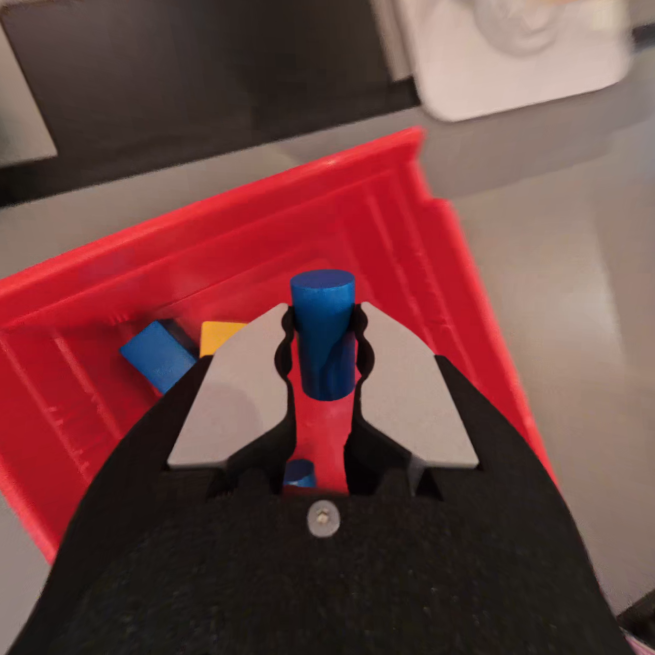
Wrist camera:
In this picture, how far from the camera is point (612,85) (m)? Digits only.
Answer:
0.273
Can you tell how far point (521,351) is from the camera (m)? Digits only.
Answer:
0.269
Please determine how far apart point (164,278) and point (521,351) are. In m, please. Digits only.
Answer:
0.308
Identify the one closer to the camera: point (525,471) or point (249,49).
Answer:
point (525,471)
